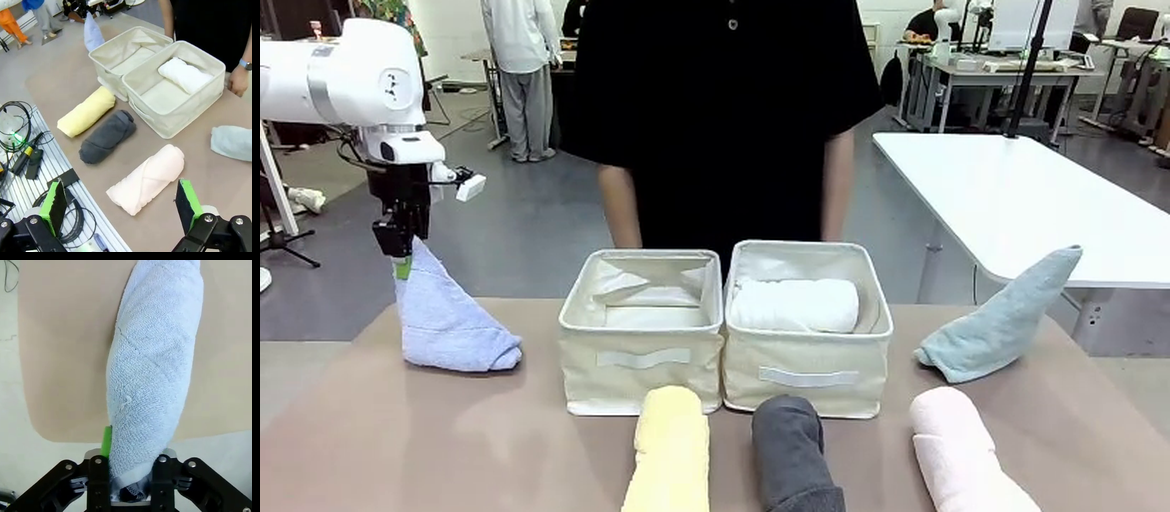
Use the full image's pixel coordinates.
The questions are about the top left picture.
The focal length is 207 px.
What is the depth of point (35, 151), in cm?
92.9
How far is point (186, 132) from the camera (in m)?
0.641
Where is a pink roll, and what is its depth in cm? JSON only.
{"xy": [147, 178], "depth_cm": 51.4}
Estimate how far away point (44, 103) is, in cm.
89.6
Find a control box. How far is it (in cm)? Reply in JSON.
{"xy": [27, 155], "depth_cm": 91.8}
